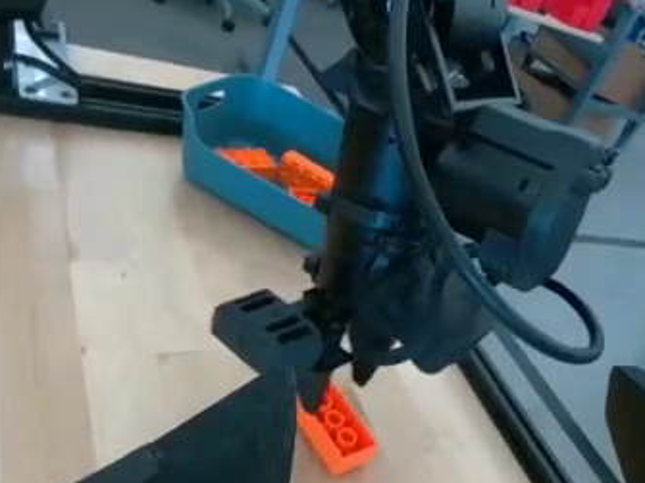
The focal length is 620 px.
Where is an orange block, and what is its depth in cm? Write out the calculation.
Pixel: (335, 428)
Opposite edges: (312, 447), (358, 416)
Span in the image = √((358 - 312)² + (447 - 416)²) = 55 px
Real span ≈ 3.9 cm
Depth = focal length × real span / span in the image = 620 × 3.9 / 55 = 44.0 cm
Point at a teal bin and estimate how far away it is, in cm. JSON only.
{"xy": [245, 114], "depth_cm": 66.6}
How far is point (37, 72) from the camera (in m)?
0.594
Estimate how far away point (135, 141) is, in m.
0.622
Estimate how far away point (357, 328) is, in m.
0.356
